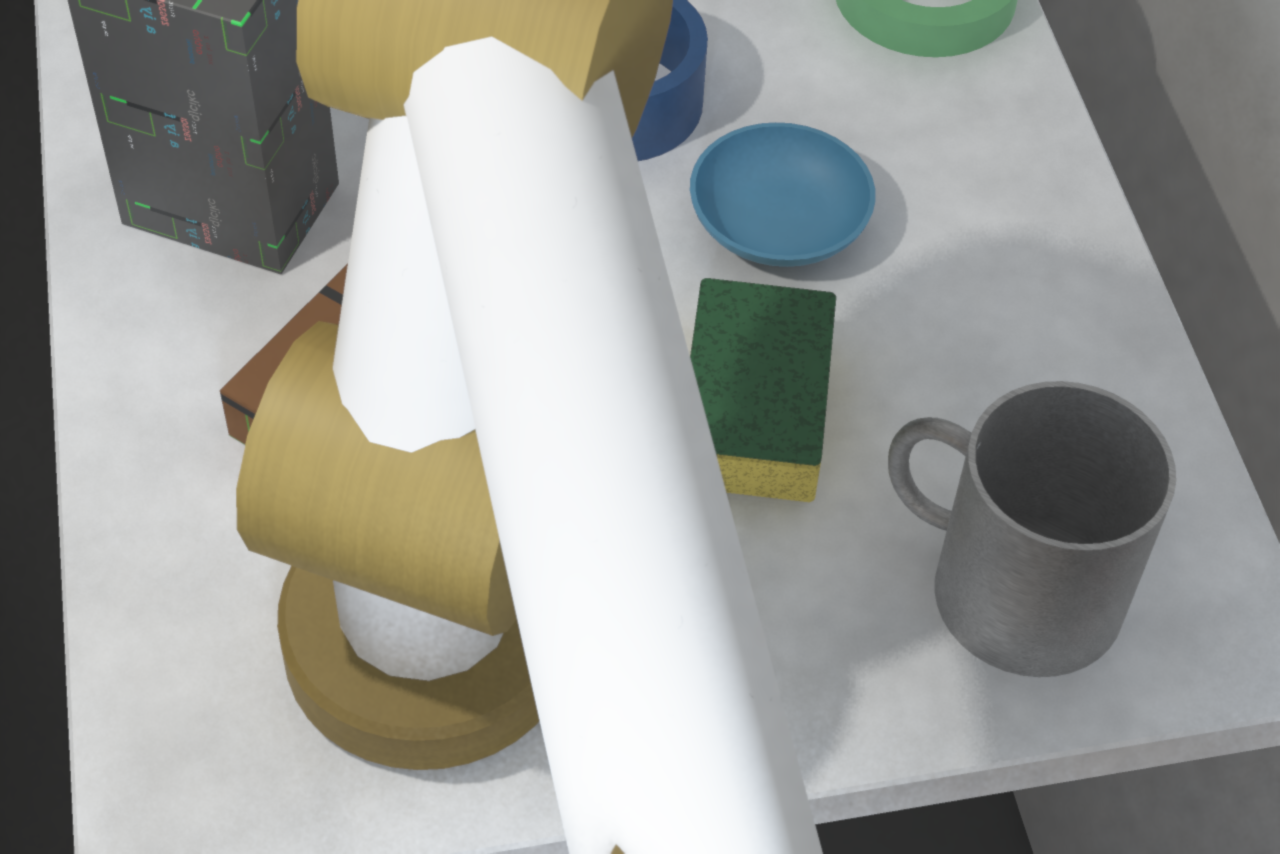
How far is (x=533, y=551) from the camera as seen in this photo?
0.69 meters

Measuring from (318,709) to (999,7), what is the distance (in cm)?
57.2

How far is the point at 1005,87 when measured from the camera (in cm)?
122.1

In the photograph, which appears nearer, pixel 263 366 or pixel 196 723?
pixel 196 723

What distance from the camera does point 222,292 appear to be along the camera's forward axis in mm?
1115

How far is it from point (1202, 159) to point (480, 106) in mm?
708

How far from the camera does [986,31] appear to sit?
48.42 inches

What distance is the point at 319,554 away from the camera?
0.86 m

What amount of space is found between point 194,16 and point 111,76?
0.258 feet

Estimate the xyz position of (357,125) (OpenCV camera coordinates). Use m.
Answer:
(-0.155, -0.165, 1.188)

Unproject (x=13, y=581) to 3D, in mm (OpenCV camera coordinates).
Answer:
(-582, 144, 2013)

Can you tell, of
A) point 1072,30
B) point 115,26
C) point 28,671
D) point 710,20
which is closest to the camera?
point 115,26

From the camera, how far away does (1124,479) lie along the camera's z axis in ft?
3.23

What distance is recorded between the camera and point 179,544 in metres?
1.02

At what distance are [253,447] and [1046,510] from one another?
1.293ft

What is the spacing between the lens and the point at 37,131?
2355 mm

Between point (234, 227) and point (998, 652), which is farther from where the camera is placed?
point (234, 227)
